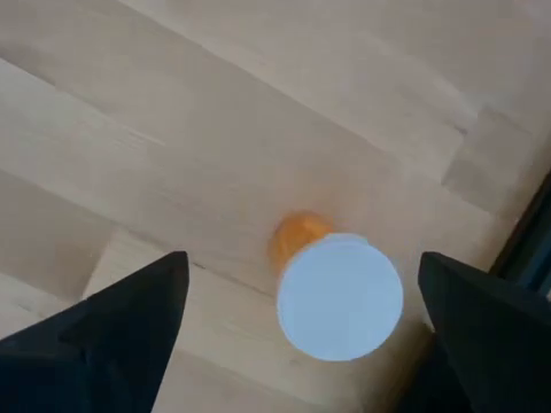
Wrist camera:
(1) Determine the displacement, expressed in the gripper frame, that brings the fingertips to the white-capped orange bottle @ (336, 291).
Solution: Right: 1.2 cm; down: 2.0 cm; forward: 1.6 cm.
